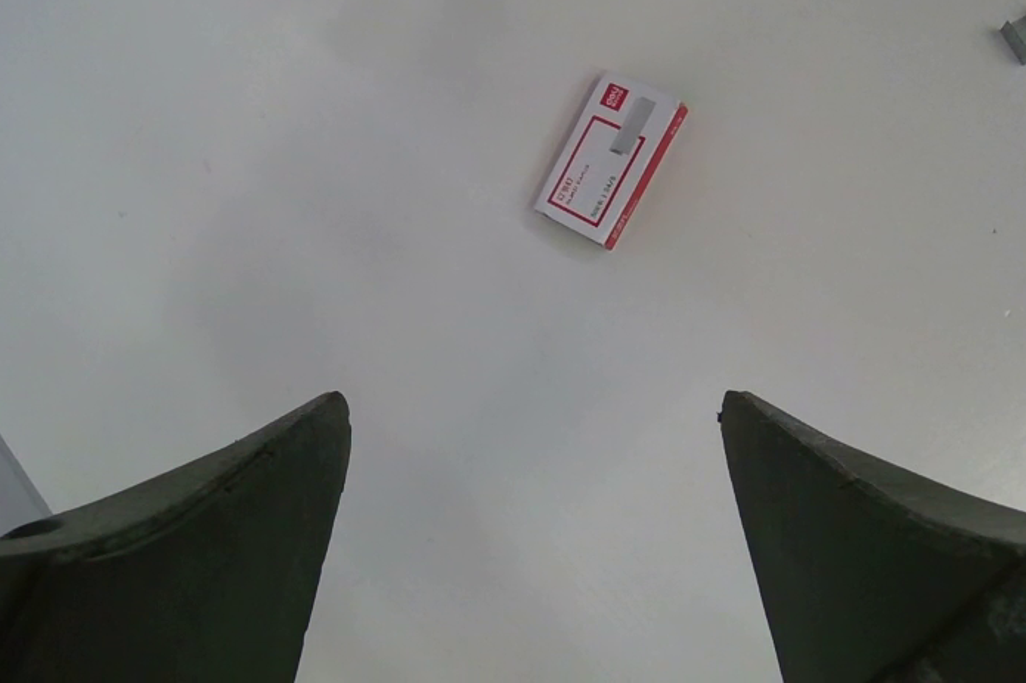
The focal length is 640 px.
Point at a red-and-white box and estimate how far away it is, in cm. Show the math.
Position in the image: (632, 115)
Edges: (571, 227), (648, 86)
Size in pixels = √((648 - 571)² + (227 - 86)²) = 161 px
True size ≈ 6.9 cm
Distance from the camera = focal length · true size / size in pixels = 640 · 6.9 / 161 = 27.4 cm
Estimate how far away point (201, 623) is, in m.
0.084
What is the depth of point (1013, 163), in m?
0.233
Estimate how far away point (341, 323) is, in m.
0.327
